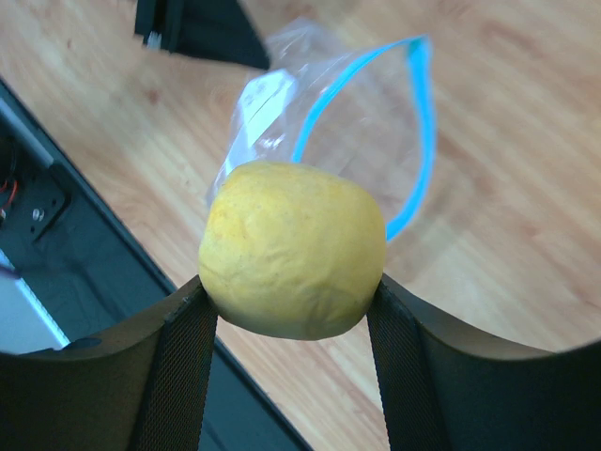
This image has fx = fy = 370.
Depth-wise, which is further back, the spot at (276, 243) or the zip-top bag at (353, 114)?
the zip-top bag at (353, 114)
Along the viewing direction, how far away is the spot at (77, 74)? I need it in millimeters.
399 mm
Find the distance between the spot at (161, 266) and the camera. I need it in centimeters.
36 cm
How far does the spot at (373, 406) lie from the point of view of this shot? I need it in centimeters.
31 cm
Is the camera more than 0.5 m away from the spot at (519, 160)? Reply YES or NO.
NO
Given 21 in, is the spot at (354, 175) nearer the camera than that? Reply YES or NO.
YES
